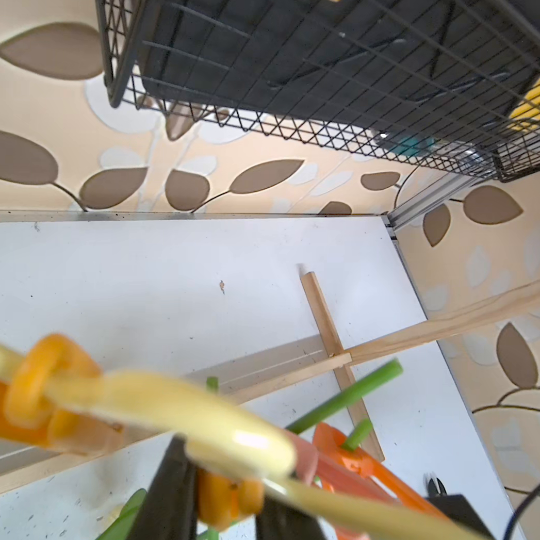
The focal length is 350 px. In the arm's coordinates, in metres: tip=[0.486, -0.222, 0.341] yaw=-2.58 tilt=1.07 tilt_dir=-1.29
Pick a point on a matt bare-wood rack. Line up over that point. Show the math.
Matt bare-wood rack: pixel (509, 307)
Going straight down, the gripper lands at: (79, 471)
Offset right in the image ≈ 0.353 m
Offset up in the image ≈ 0.130 m
Image right, in the arm's axes = (cos(yaw), sin(yaw)) = (cos(-2.58), sin(-2.58)) = (-0.846, -0.533)
Image up, in the arm's axes = (-sin(yaw), cos(yaw)) = (0.533, -0.846)
Move = offset right * image right + offset up * image up = 0.353 * (-0.846, -0.533) + 0.130 * (0.533, -0.846) = (-0.229, -0.298) m
Target = tip + move = (0.486, -0.222) + (-0.229, -0.298) = (0.257, -0.520) m
Distance to move = sqrt((-0.229)^2 + (-0.298)^2) = 0.376 m
Lined up already (within 0.02 m)? 0.376 >= 0.02, so no
